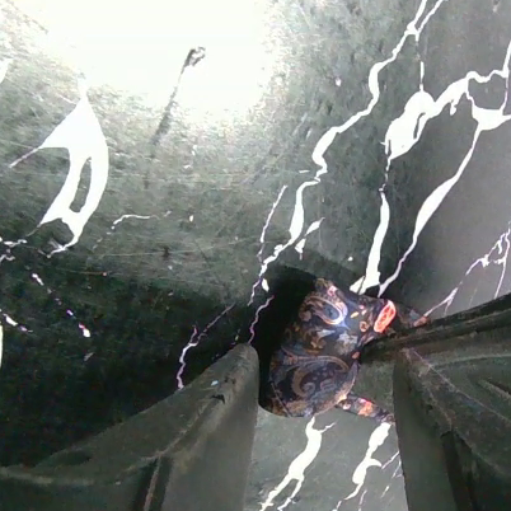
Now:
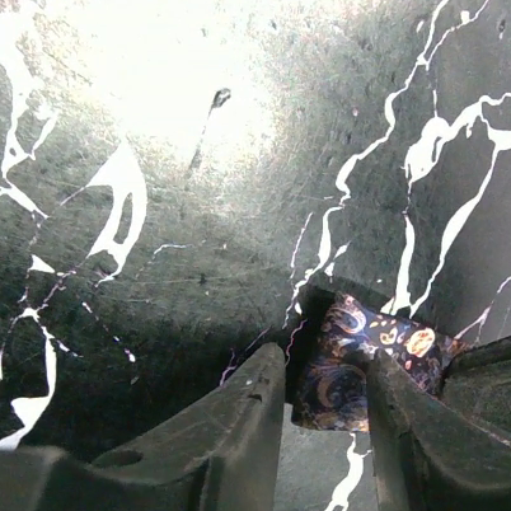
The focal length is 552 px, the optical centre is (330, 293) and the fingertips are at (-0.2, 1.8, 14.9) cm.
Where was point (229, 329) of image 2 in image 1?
[192, 305]
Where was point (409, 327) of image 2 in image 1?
[379, 307]
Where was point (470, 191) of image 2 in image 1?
[449, 170]
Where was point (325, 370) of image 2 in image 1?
[302, 361]
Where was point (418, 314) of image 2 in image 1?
[387, 293]
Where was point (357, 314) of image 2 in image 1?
[339, 305]
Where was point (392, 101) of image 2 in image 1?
[377, 71]
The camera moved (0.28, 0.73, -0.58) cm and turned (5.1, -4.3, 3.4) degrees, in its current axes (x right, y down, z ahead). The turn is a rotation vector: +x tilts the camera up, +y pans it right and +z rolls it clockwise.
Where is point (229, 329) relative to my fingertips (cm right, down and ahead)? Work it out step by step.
Match in image 1: (192, 305)
Lens distortion: small
Corrected for the turn = (192, 305) rotated by (-5.1, 4.3, -3.4) degrees = (237, 361)
Shift in y = 361 − 329 = 32 px
Pixels from centre = 361 − 293 = 68 px
Depth = (focal length × move down − pixels from centre × move ahead) ÷ shift = (552 × 0.73 − 68 × (-0.58)) ÷ 32 = (402.96 − (-39.44)) ÷ 32 = 442.4 ÷ 32 = 13.8 cm
Right of the camera = (x − centre x) × depth ÷ focal length = (229 − 330) × 13.8 ÷ 552 = -2.5 cm
Down from the camera = (y − centre y) × depth ÷ focal length = (329 − 293) × 13.8 ÷ 552 = 0.9 cm
Offset = (right, down, depth) − fingertips = (-2.5, 0.9, 13.8) − (-0.2, 1.8, 14.9) = (-2.3, -0.9, -1.1) cm
Would the fingertips close on that exact spot? maybe
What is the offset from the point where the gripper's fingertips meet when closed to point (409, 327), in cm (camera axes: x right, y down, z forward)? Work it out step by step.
Match in image 1: (379, 307)
Lens distortion: small
Corrected for the turn = (379, 307) rotated by (-5.1, 4.3, -3.4) degrees = (424, 353)
Shift in y = 353 − 327 = 26 px
Pixels from centre = 353 − 293 = 60 px
Depth = (focal length × move down − pixels from centre × move ahead) ÷ shift = (552 × 0.73 − 60 × (-0.58)) ÷ 26 = (402.96 − (-34.8)) ÷ 26 = 437.76 ÷ 26 = 16.8 cm
Right of the camera = (x − centre x) × depth ÷ focal length = (409 − 330) × 16.8 ÷ 552 = 2.4 cm
Down from the camera = (y − centre y) × depth ÷ focal length = (327 − 293) × 16.8 ÷ 552 = 1.0 cm
Offset = (right, down, depth) − fingertips = (2.4, 1.0, 16.8) − (-0.2, 1.8, 14.9) = (2.6, -0.8, 1.9) cm
Would the fingertips close on that exact spot? no
